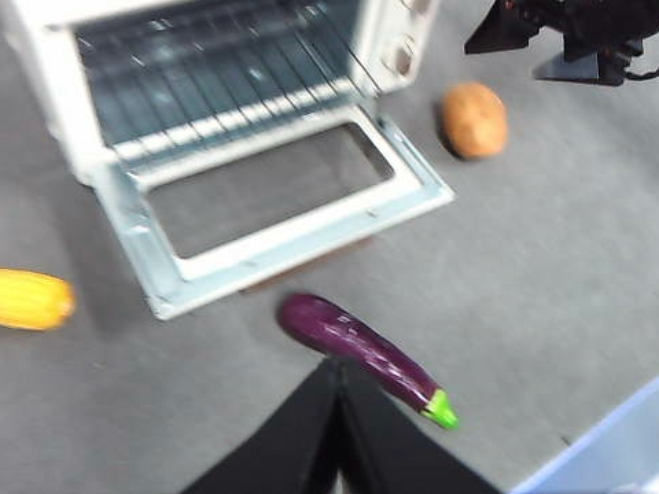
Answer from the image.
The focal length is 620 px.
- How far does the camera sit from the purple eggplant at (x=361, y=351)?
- 497 millimetres.
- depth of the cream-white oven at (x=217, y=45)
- 667 millimetres.
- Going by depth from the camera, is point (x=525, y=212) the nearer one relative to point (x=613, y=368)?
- No.
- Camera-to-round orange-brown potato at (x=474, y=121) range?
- 633 millimetres.
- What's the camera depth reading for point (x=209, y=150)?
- 587 millimetres.
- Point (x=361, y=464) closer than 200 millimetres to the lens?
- Yes.
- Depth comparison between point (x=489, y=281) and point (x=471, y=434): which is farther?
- Point (x=489, y=281).
